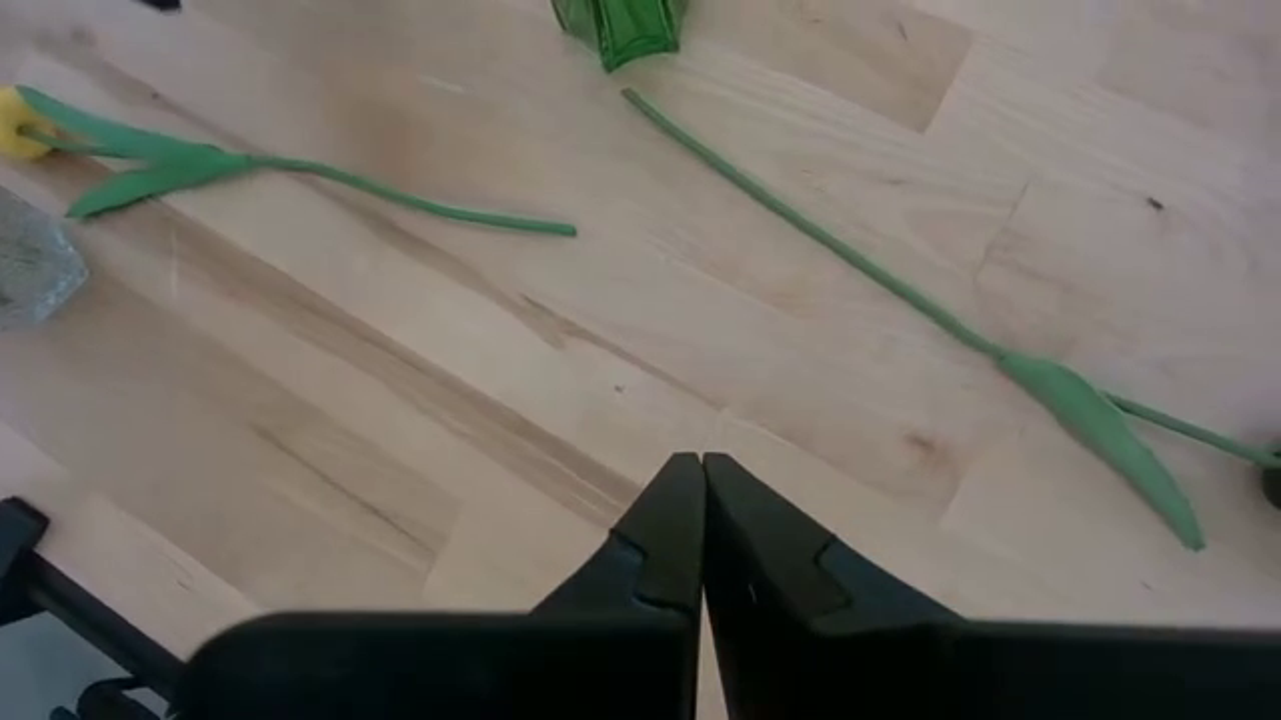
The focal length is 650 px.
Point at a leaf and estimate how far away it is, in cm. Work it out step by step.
Position in the image: (1077, 407)
Opposite edges: (1023, 354), (1195, 518)
Size in the image = √((1195 − 1023)² + (518 − 354)²) = 238 px
Actual size ≈ 8.6 cm
Distance from the camera = focal length × actual size / size in the image = 650 × 8.6 / 238 = 23.5 cm
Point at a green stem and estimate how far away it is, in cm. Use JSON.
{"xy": [301, 167], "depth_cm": 30.9}
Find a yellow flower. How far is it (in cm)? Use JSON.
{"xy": [21, 119], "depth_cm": 30.3}
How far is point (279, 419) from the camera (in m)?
0.302
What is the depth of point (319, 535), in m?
0.295
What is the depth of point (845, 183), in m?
0.271
